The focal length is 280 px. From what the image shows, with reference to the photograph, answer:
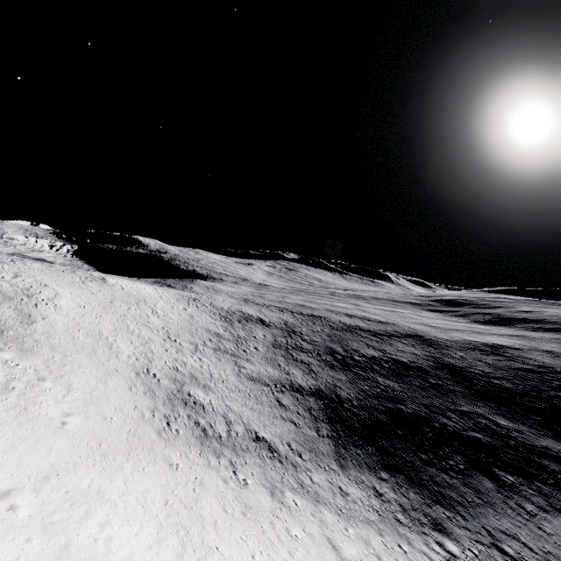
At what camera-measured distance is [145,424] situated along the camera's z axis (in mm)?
25891

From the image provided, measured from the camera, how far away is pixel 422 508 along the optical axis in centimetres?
2581

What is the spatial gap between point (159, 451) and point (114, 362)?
13540 mm

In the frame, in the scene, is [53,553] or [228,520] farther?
[228,520]

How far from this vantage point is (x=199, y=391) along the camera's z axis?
34.3m

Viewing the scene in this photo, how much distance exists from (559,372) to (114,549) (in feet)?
244

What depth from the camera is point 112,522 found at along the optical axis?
1516 cm

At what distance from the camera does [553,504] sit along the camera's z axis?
26.4 meters

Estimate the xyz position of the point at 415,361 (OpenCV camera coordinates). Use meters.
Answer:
(27.91, 16.82, 58.19)

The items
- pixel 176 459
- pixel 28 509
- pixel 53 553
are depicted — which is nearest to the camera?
pixel 53 553

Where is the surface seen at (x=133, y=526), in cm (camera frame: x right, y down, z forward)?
(-813, 1362, 1554)

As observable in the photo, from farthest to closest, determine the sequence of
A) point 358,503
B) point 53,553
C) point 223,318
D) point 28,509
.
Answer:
point 223,318, point 358,503, point 28,509, point 53,553

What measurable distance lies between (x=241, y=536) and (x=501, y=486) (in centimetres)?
2719

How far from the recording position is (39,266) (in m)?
47.1

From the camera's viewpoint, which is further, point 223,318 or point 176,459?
point 223,318

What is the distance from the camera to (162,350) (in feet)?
132

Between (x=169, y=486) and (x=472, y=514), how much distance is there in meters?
26.6

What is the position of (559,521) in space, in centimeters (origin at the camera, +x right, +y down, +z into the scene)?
(2445, 2115, 2456)

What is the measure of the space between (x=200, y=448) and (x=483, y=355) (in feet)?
213

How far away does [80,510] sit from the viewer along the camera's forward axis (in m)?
15.0

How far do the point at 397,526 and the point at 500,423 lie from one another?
25.7m

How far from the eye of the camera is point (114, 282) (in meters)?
56.8

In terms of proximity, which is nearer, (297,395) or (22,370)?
(22,370)
